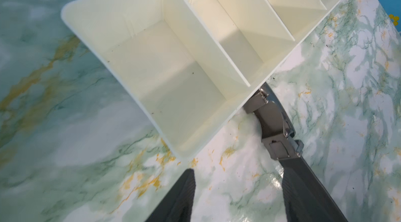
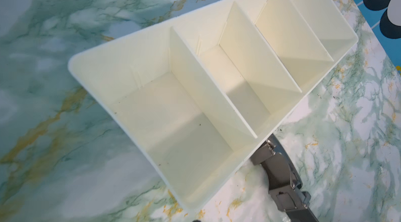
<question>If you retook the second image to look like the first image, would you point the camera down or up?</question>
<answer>down</answer>
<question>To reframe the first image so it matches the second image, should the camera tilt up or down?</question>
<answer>up</answer>
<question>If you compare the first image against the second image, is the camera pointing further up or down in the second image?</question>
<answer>up</answer>
